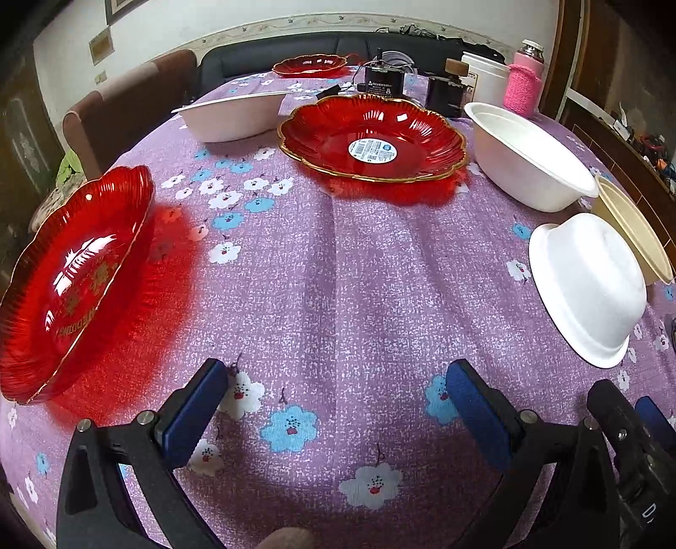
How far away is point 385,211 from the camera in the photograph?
0.17m

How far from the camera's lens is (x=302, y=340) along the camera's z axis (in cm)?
12.0

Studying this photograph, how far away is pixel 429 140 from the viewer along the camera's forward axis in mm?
211

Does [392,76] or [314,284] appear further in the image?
[392,76]

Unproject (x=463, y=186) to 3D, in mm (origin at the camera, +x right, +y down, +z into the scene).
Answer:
(104, -81, 186)

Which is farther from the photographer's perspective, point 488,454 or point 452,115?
point 452,115

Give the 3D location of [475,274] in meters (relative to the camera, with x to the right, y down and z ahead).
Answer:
(0.082, -0.006, 0.140)

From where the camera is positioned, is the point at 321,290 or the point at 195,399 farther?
the point at 321,290

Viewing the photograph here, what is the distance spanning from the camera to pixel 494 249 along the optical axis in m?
0.15

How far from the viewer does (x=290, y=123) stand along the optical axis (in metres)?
0.20

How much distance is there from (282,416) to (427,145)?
24.6 centimetres

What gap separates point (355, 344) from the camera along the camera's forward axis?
11.9cm

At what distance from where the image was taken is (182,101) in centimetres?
106.6

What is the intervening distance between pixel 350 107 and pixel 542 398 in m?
0.30

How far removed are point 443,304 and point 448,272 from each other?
2.3 cm

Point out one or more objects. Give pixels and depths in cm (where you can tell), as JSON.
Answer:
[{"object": "tan bowl", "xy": [634, 237]}, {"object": "upturned bowl", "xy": [587, 287]}, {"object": "sticker", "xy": [372, 150], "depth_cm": 21.2}]

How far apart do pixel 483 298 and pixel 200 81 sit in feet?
5.60

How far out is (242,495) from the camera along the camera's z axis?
78mm
